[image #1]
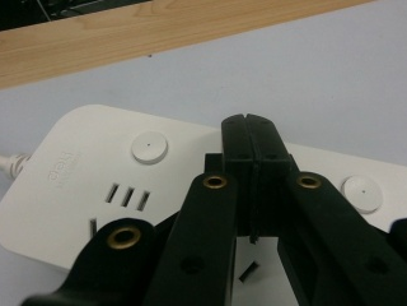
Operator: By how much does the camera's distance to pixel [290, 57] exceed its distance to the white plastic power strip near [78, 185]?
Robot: 7.8 centimetres.
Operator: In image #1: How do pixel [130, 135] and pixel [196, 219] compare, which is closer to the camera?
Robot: Pixel [196, 219].
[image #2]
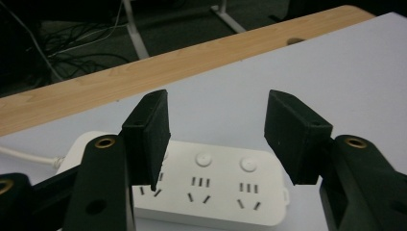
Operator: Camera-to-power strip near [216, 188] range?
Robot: 18.0 centimetres.
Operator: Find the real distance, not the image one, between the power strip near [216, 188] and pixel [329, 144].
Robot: 11.9 centimetres.
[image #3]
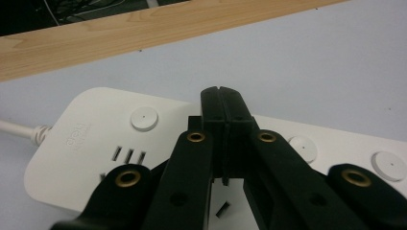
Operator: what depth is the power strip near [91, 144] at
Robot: 10.4 centimetres.
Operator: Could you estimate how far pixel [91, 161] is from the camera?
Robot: 9.9 centimetres.
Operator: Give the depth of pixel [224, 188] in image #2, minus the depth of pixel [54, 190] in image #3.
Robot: 8.9 centimetres.
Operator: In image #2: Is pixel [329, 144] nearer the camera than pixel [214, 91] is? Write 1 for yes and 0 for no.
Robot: 1
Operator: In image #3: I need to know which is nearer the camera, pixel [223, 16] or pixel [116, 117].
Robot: Pixel [116, 117].
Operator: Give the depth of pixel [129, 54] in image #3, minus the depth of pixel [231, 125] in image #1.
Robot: 8.4 centimetres.
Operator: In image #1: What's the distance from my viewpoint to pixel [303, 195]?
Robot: 6.8 centimetres.
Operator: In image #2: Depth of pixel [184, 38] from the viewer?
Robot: 153.7 centimetres.
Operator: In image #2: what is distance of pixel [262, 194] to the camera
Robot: 17.8 centimetres.
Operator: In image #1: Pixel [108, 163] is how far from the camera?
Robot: 11.2 centimetres.
